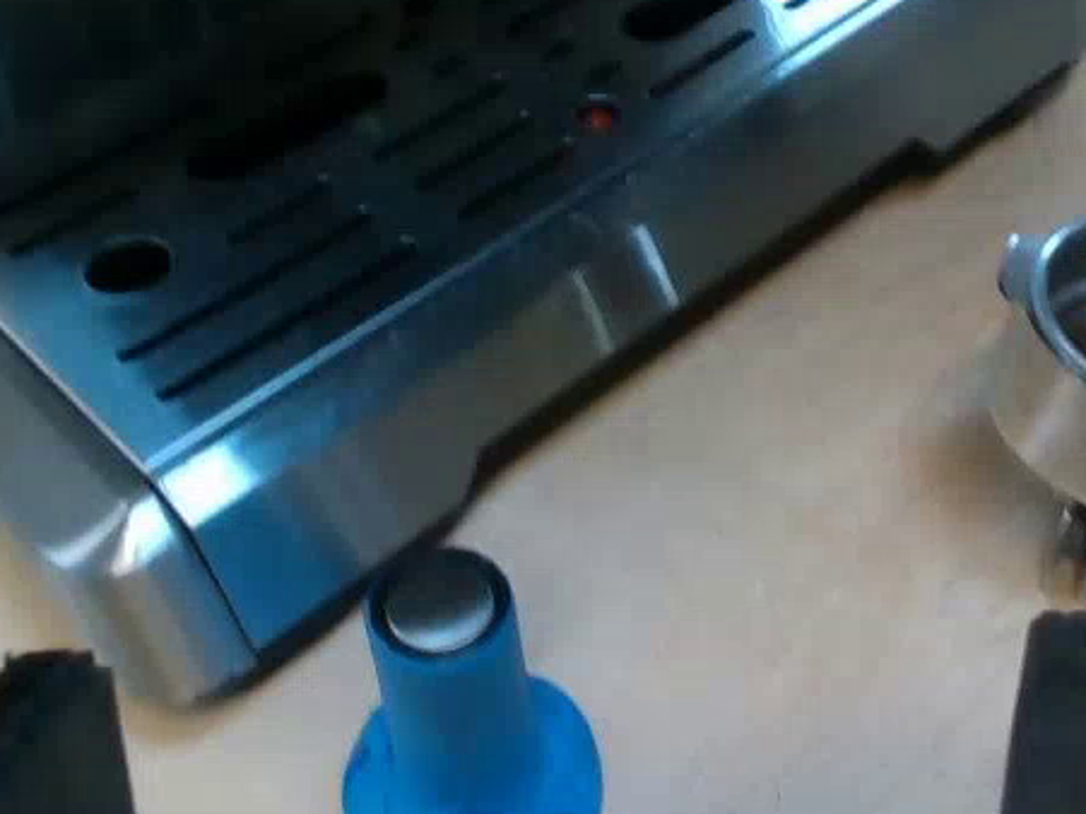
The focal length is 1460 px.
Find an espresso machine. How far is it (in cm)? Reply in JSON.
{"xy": [239, 155], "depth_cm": 35.8}
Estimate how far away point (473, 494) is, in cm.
34.8
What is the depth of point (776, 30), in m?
0.37
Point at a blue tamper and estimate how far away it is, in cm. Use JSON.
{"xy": [475, 769], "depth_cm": 25.9}
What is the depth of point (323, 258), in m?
0.32
